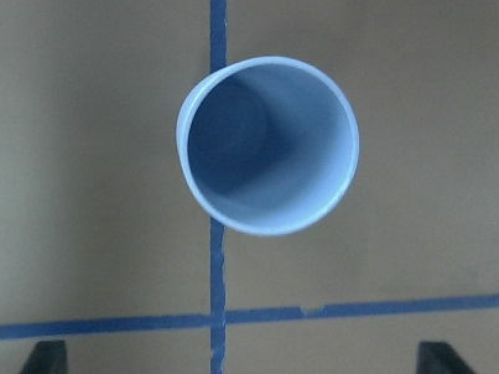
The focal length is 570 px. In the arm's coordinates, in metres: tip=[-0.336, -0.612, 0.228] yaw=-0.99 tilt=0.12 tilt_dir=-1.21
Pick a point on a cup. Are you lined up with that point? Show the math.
Cup: at (268, 140)
Going straight down, the gripper lands at: (174, 187)
Offset right in the picture ≈ 0.064 m
Offset up in the picture ≈ 0.030 m
Picture right, in the arm's axes = (cos(yaw), sin(yaw)) = (cos(-0.99), sin(-0.99)) = (0.549, -0.836)
Picture up, in the arm's axes = (-sin(yaw), cos(yaw)) = (0.836, 0.549)
Move = offset right * picture right + offset up * picture up = 0.064 * (0.549, -0.836) + 0.030 * (0.836, 0.549) = (0.060, -0.037) m
Goal = tip + move = (-0.336, -0.612) + (0.060, -0.037) = (-0.276, -0.649) m
Length of the move = sqrt(0.060^2 + (-0.037)^2) = 0.070 m
Lined up (within 0.02 m)? 0.070 >= 0.02, so no
